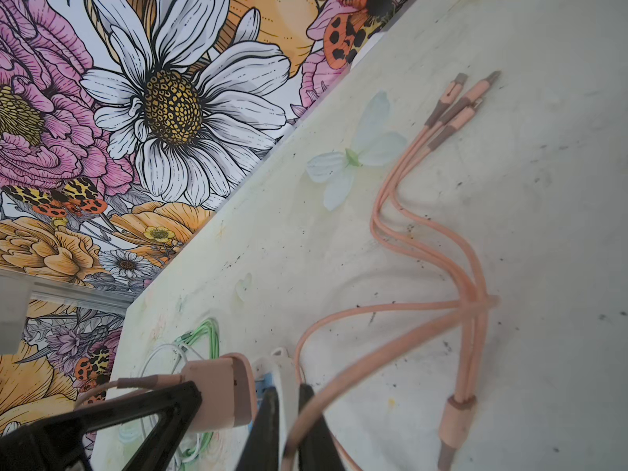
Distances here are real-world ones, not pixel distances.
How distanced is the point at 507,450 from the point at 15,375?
0.897m

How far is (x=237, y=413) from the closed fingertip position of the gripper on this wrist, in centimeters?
10.9

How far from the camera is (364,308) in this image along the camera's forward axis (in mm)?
191

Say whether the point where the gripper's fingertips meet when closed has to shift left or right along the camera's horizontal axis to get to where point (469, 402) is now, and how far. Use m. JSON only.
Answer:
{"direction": "right", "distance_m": 0.090}

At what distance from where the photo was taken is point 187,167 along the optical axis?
17.06 inches

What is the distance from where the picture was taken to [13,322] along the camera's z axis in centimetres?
11.1

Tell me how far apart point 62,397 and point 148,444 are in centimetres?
72.8

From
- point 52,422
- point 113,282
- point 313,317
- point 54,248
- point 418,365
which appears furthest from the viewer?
point 113,282

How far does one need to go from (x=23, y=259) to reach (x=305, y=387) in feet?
2.689

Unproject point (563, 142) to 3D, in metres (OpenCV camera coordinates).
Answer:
(0.130, -0.045, 0.157)

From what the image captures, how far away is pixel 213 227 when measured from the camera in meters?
0.449

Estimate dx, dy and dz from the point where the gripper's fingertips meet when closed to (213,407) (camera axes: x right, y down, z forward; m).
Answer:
(-0.057, 0.053, 0.074)

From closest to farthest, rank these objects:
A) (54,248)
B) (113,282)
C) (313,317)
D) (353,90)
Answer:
(313,317) → (353,90) → (54,248) → (113,282)

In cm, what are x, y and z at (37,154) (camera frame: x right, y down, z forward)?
(-42.9, -11.9, 37.2)

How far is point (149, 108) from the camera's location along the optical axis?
0.351 metres

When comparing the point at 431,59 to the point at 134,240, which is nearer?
the point at 431,59

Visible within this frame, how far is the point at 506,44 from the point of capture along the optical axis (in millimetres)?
200

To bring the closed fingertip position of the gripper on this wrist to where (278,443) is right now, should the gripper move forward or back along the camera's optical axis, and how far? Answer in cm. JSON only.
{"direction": "back", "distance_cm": 2.3}

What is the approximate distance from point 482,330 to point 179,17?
386mm

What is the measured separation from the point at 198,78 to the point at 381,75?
0.741ft

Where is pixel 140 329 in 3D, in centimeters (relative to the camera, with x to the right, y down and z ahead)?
(-39.8, 20.2, 55.6)

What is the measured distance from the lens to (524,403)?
0.419 feet

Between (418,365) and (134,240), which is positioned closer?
(418,365)

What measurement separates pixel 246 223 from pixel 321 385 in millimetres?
235

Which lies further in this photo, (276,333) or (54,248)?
(54,248)

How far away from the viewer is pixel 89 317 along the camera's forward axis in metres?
0.675

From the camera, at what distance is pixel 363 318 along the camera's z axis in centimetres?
19.7
